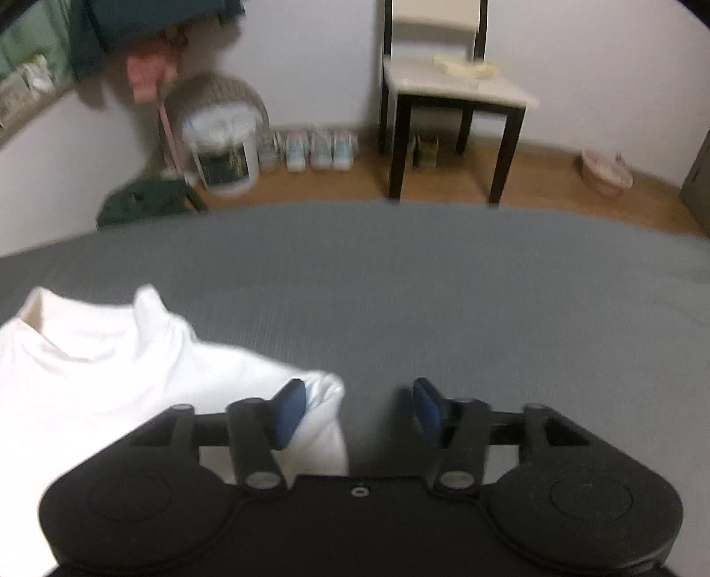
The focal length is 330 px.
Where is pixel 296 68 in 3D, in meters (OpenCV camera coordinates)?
(-0.251, -0.943, 1.033)

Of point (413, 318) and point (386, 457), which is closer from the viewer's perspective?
point (386, 457)

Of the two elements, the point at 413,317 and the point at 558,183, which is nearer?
the point at 413,317

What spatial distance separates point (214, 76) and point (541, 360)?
56.25 inches

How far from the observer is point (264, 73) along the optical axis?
102.8 cm

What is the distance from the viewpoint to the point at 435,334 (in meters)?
0.177

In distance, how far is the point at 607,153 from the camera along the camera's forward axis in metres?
1.279

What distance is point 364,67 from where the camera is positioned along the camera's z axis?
1.052 m

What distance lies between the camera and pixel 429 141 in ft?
3.624

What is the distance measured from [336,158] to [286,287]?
110.7cm

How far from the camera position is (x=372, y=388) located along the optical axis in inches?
6.22

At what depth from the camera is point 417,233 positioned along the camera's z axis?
22.2 centimetres

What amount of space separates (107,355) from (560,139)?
179.5 cm

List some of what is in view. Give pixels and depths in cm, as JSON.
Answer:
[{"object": "grey bed", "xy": [444, 275], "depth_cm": 20.1}, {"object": "collar", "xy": [89, 320], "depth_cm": 17.1}]

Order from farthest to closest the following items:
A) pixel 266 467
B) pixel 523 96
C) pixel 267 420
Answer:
1. pixel 523 96
2. pixel 267 420
3. pixel 266 467

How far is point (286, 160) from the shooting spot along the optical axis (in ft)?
3.756

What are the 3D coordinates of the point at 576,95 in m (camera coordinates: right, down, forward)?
(0.996, -0.993, 1.052)

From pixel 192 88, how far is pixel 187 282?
1.266 meters
